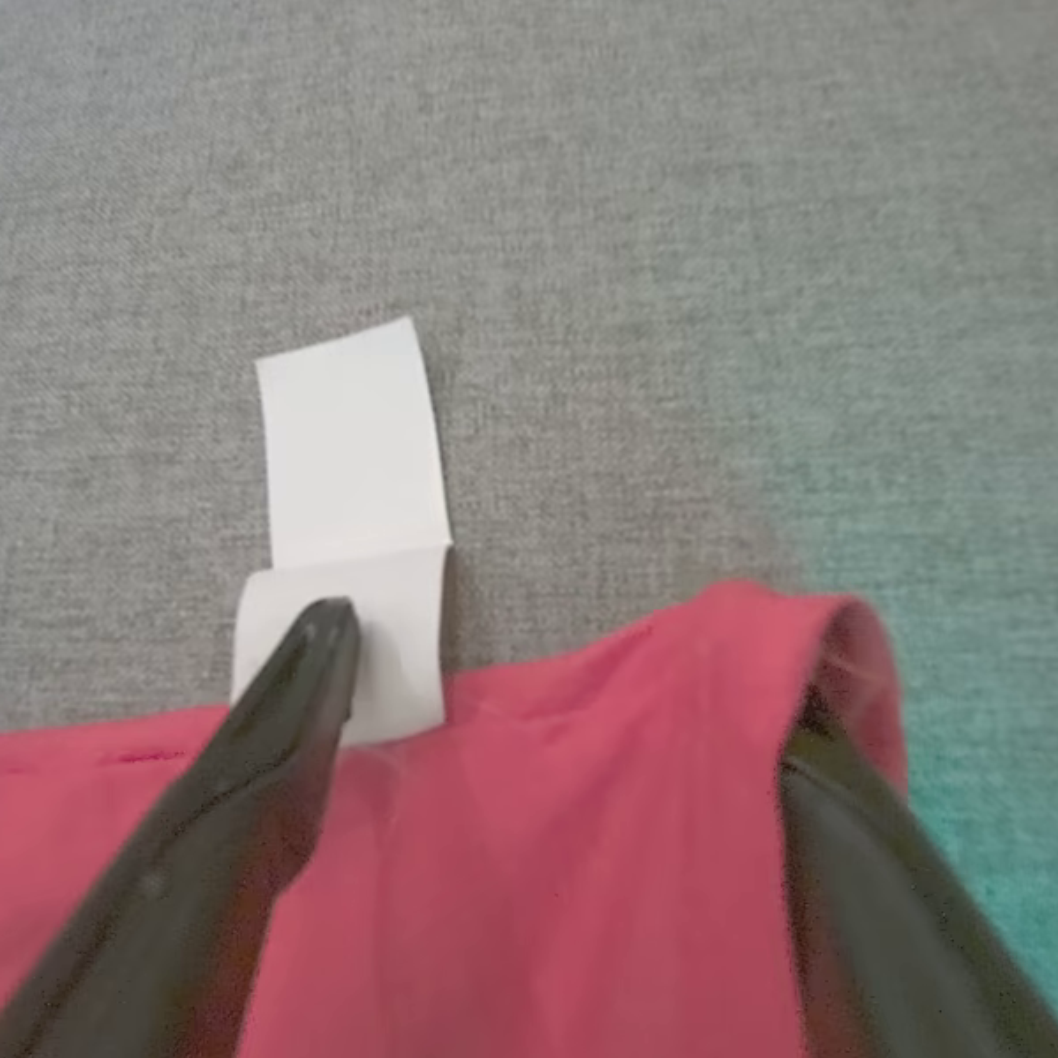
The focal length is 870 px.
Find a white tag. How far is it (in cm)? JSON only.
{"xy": [355, 467], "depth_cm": 12.1}
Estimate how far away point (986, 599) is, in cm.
10.2
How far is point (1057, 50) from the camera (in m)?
0.123
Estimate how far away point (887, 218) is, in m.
0.119
